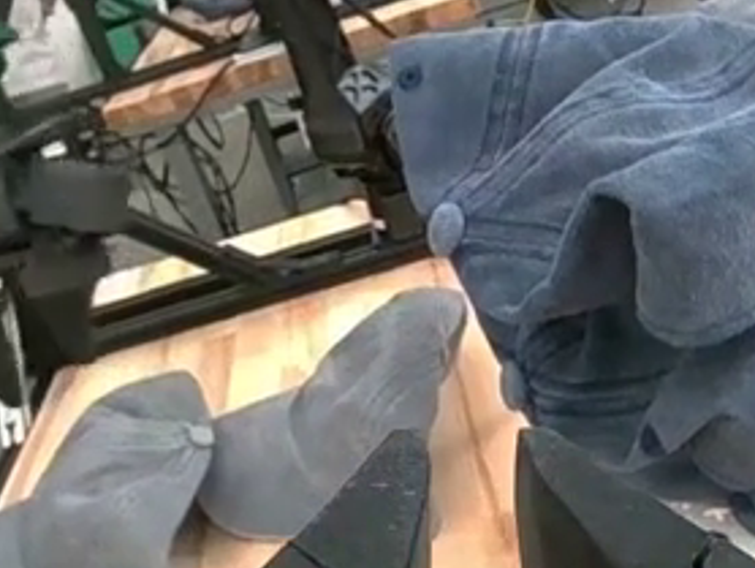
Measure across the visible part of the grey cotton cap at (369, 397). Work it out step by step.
Actual size ≈ 20.3 cm
Edge pixels: (204, 513), (461, 334)
Size in pixels = √((461 − 204)² + (513 − 334)²) = 313 px
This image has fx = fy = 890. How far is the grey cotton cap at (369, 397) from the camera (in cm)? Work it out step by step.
Depth = focal length × actual size / size in pixels = 890 × 20.3 / 313 = 57.7 cm
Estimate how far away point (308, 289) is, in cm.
85.0
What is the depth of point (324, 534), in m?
0.077
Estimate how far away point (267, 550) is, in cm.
56.0
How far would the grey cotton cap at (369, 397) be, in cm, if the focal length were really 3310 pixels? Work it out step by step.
Depth = focal length × actual size / size in pixels = 3310 × 20.3 / 313 = 214.7 cm
